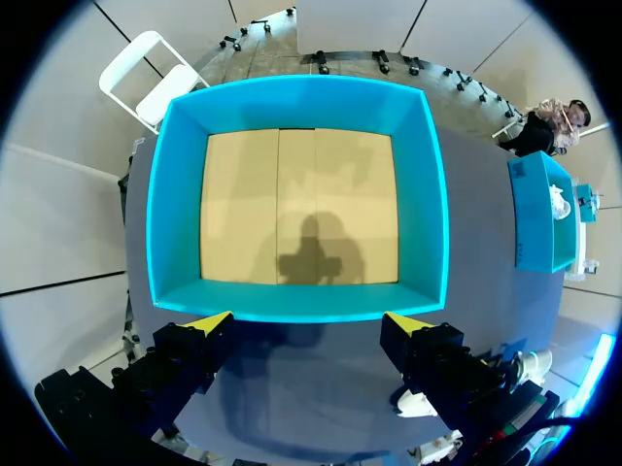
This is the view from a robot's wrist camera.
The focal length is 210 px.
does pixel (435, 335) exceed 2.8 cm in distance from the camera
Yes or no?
Yes.

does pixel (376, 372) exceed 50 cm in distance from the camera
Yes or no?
No.

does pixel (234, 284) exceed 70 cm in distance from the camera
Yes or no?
No.

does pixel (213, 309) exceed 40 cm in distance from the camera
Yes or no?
No.

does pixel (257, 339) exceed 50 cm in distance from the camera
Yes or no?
No.

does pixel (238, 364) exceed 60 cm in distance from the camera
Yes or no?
No.

